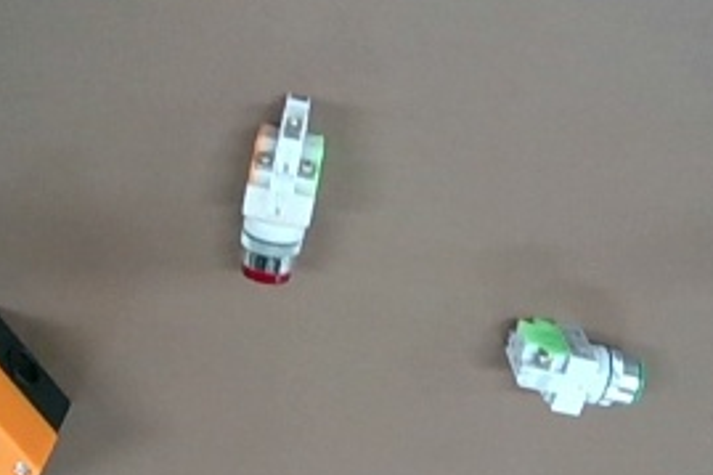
Q: What would the red button measure tip to tip in centimetres? Number only.
A: 8.3
Q: The red button width in centimetres? Number only.
A: 3.0
